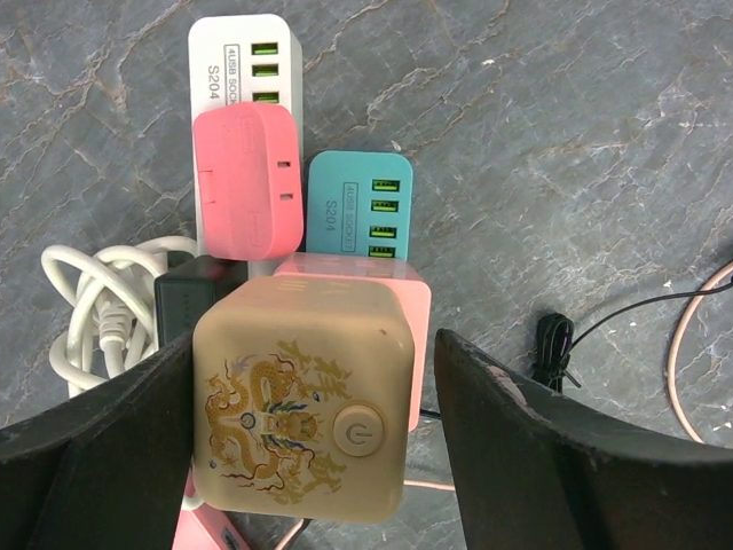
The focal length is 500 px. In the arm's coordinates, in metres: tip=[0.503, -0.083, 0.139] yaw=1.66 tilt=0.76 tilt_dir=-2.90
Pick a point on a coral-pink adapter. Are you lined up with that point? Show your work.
Coral-pink adapter: at (247, 185)
Spot straight below the gripper: (318, 338)
Gap right in the image ≈ -0.038 m
Gap up in the image ≈ 0.049 m
Image right, in the arm's axes = (cos(yaw), sin(yaw)) = (cos(1.66), sin(1.66)) = (-0.089, 0.996)
Image up, in the arm's axes = (-sin(yaw), cos(yaw)) = (-0.996, -0.089)
Move = gap right × image right + gap up × image up = -0.038 × (-0.089, 0.996) + 0.049 × (-0.996, -0.089) = (-0.045, -0.042) m
New position = tip + move = (0.503, -0.083) + (-0.045, -0.042) = (0.458, -0.125) m
Length of the move = √((-0.045)² + (-0.042)²) = 0.062 m
Lined up (within 0.02 m)? 0.062 ≥ 0.02, so no
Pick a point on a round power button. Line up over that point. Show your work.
Round power button: at (359, 431)
Spot straight below the gripper: (318, 338)
Gap right in the image ≈ 0.014 m
Gap up in the image ≈ -0.016 m
Image right, in the arm's axes = (cos(yaw), sin(yaw)) = (cos(1.66), sin(1.66)) = (-0.089, 0.996)
Image up, in the arm's axes = (-sin(yaw), cos(yaw)) = (-0.996, -0.089)
Move = gap right × image right + gap up × image up = 0.014 × (-0.089, 0.996) + (-0.016) × (-0.996, -0.089) = (0.015, 0.015) m
New position = tip + move = (0.503, -0.083) + (0.015, 0.015) = (0.518, -0.068) m
Length of the move = √(0.015² + 0.015²) = 0.021 m
Lined up before the move (within 0.02 m)? 0.021 ≥ 0.02, so no
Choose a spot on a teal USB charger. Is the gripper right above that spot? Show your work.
Teal USB charger: at (360, 206)
Spot straight below the gripper: (318, 338)
Gap right in the image ≈ 0.006 m
Gap up in the image ≈ 0.040 m
Image right, in the arm's axes = (cos(yaw), sin(yaw)) = (cos(1.66), sin(1.66)) = (-0.089, 0.996)
Image up, in the arm's axes = (-sin(yaw), cos(yaw)) = (-0.996, -0.089)
Move = gap right × image right + gap up × image up = 0.006 × (-0.089, 0.996) + 0.040 × (-0.996, -0.089) = (-0.040, 0.002) m
New position = tip + move = (0.503, -0.083) + (-0.040, 0.002) = (0.463, -0.081) m
Length of the move = √((-0.040)² + 0.002²) = 0.040 m
Lined up (within 0.02 m)? 0.040 ≥ 0.02, so no
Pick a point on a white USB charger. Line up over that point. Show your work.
White USB charger: at (247, 52)
Spot straight below the gripper: (318, 338)
Gap right in the image ≈ -0.045 m
Gap up in the image ≈ 0.110 m
Image right, in the arm's axes = (cos(yaw), sin(yaw)) = (cos(1.66), sin(1.66)) = (-0.089, 0.996)
Image up, in the arm's axes = (-sin(yaw), cos(yaw)) = (-0.996, -0.089)
Move = gap right × image right + gap up × image up = -0.045 × (-0.089, 0.996) + 0.110 × (-0.996, -0.089) = (-0.106, -0.055) m
New position = tip + move = (0.503, -0.083) + (-0.106, -0.055) = (0.397, -0.138) m
Length of the move = √((-0.106)² + (-0.055)²) = 0.119 m
Lined up before the move (within 0.02 m)? 0.119 ≥ 0.02, so no
